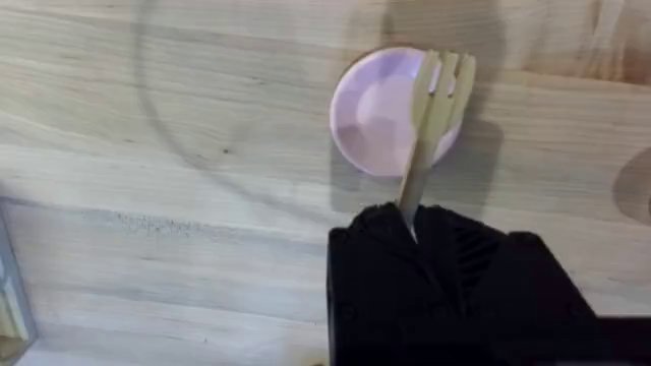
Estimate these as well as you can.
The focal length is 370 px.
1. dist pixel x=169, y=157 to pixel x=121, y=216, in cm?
about 7.0 cm
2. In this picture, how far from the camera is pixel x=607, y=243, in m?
about 0.267 m
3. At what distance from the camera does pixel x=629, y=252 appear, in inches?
about 10.6 in
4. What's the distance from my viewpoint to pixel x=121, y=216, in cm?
about 28.7 cm
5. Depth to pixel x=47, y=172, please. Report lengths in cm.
about 27.3 cm
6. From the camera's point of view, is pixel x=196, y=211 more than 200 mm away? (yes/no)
yes
